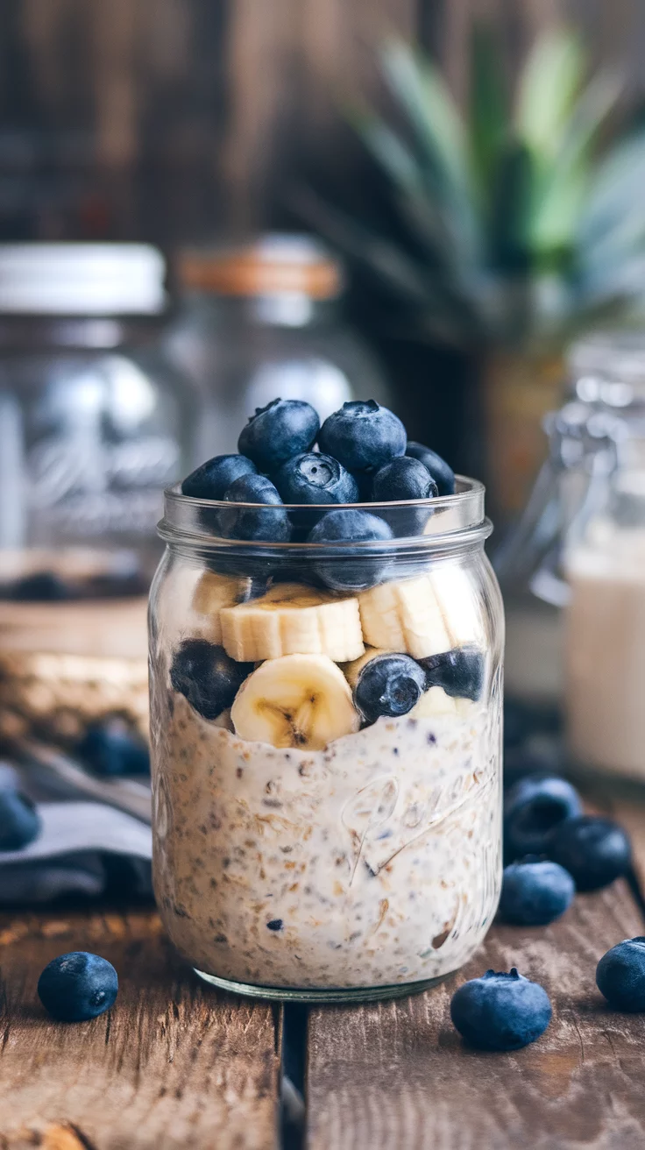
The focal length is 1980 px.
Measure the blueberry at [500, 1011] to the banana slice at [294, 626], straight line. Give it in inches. 3.5 inches.
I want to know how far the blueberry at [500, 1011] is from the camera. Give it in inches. 15.6 inches.
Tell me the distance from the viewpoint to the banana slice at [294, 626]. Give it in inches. 15.7 inches.
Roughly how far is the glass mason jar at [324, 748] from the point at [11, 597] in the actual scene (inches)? 8.6 inches.
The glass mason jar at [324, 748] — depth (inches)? 15.9 inches.
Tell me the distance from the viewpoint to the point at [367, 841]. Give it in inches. 16.1 inches.
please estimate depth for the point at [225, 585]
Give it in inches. 16.3 inches.
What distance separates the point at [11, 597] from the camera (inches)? 23.6 inches.
